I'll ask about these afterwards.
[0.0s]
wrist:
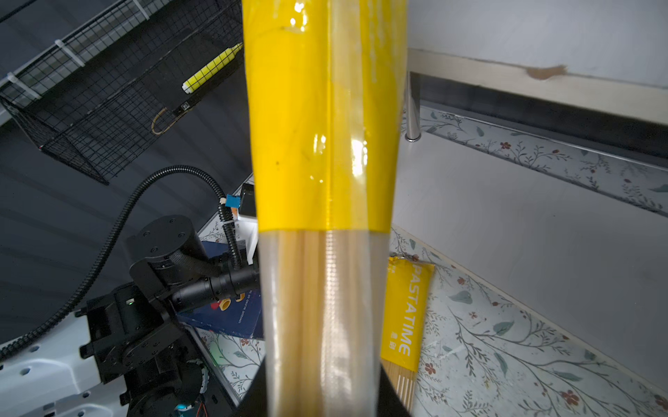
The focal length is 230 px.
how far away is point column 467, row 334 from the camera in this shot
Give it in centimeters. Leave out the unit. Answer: 35.5
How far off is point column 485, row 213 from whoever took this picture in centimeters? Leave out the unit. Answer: 36.9
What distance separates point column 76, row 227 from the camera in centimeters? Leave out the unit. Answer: 46.2
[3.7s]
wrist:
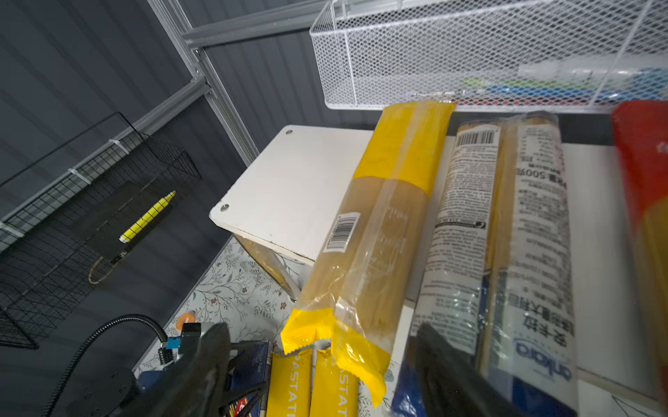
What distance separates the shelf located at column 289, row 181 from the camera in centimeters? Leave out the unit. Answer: 31.0
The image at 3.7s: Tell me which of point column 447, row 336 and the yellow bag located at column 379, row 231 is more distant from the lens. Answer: yellow bag located at column 379, row 231
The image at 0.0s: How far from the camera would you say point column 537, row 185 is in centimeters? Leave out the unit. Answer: 36.7
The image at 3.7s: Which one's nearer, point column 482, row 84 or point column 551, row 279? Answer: point column 551, row 279
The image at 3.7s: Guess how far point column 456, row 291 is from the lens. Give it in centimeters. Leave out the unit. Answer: 15.2
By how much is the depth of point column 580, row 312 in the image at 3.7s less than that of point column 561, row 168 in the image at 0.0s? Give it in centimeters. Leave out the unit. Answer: 28.2
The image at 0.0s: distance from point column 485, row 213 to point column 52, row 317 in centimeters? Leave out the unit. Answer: 54.9
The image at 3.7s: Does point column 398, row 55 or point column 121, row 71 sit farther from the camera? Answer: point column 121, row 71
